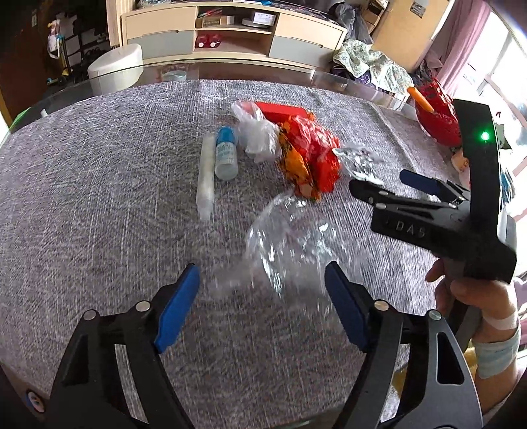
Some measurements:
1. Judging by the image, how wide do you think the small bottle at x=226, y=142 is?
1.8 cm, roughly.
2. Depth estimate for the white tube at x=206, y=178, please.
Roughly 15.7 cm from the viewpoint.
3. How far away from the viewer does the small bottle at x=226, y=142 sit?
17.2 cm or so.
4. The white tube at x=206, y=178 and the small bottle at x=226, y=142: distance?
I get 4.0 cm.
